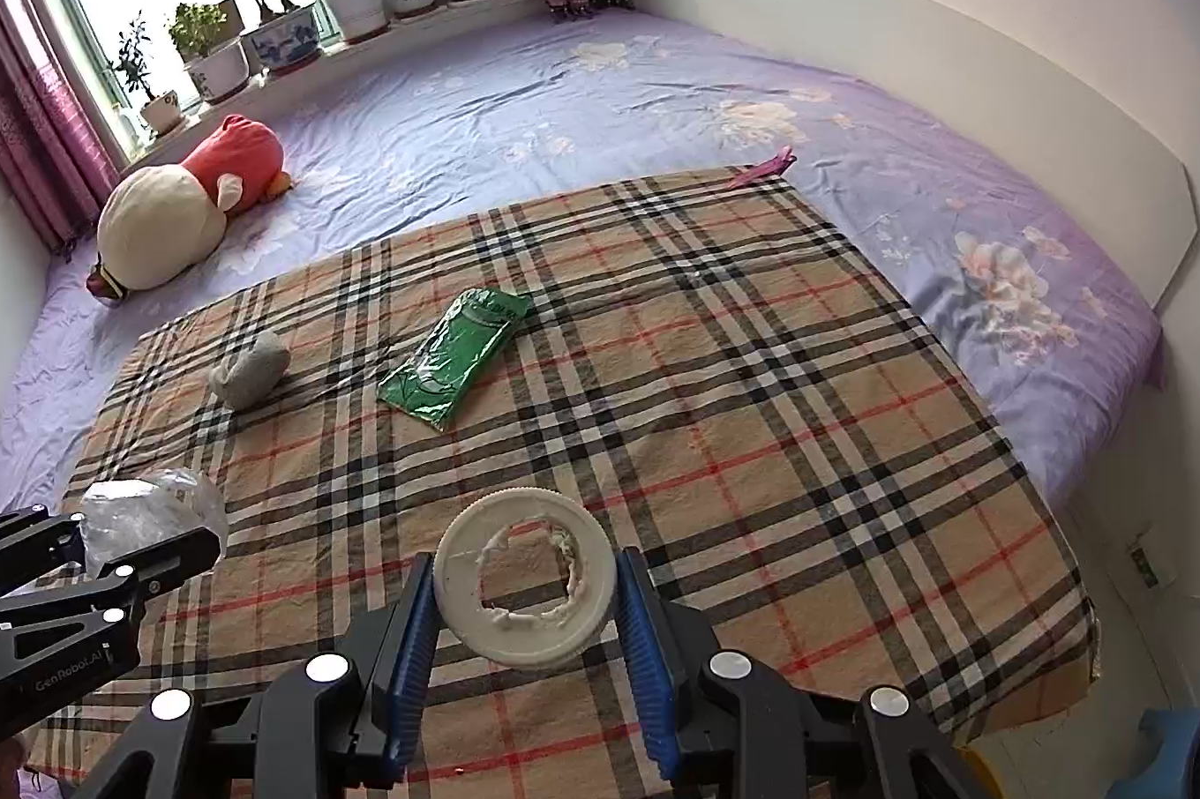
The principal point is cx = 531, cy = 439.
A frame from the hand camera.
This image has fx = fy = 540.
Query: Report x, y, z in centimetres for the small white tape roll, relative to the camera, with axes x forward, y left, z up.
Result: (10.4, 0.3, -4.3)
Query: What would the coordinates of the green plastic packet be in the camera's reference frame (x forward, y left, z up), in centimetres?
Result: (26.6, 4.9, 2.4)
